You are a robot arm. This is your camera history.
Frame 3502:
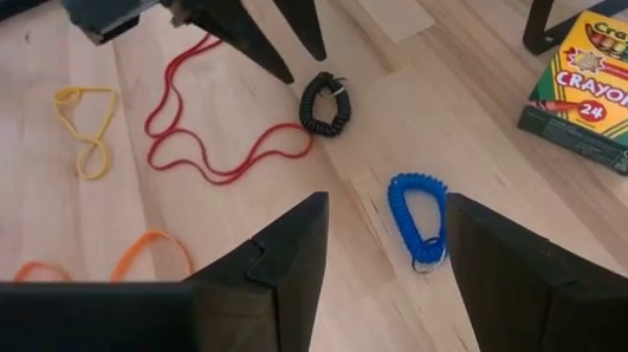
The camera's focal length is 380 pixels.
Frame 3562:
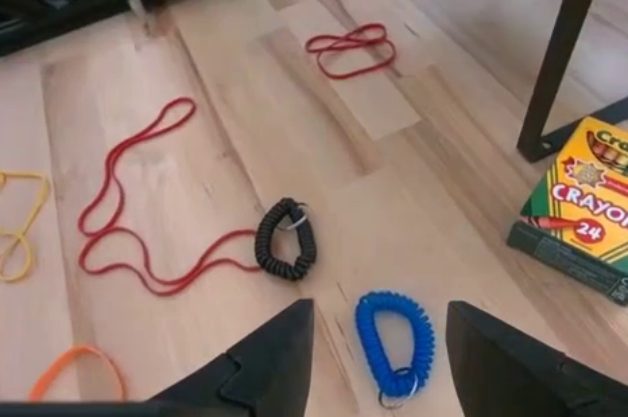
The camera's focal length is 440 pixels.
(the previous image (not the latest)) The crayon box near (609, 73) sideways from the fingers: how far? 14.9 cm right.
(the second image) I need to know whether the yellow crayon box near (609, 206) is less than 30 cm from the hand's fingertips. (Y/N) Y.
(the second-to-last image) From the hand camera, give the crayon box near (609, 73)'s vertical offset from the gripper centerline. 1.1 cm up.
